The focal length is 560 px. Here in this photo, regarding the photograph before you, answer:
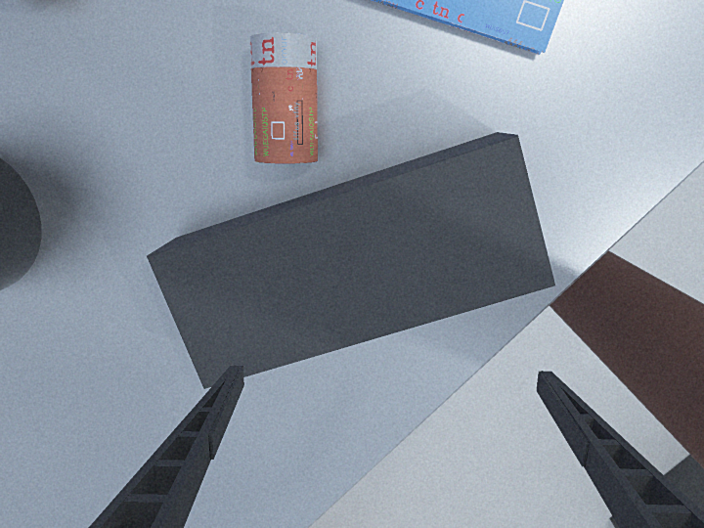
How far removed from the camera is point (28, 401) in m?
0.352

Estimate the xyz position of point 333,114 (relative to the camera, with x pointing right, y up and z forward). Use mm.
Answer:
(-10, 81, 301)

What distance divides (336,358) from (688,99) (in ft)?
0.789

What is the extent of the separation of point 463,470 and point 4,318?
130.4cm

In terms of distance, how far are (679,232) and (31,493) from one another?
1.323 metres

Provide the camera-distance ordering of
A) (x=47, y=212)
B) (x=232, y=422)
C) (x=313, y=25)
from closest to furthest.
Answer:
(x=313, y=25)
(x=47, y=212)
(x=232, y=422)

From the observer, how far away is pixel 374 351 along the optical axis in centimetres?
33.6

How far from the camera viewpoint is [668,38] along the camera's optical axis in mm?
286

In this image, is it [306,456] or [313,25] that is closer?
[313,25]

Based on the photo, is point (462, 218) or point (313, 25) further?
point (313, 25)

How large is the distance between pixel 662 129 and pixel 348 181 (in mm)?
171

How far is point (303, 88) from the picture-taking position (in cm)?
27.0

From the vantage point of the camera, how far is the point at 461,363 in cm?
33.6

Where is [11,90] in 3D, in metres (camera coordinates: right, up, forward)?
(-0.186, 0.095, 0.303)

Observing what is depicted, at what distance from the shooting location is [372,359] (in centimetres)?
33.7

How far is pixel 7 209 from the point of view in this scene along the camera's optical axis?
29.3cm

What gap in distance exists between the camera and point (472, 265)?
0.896 feet
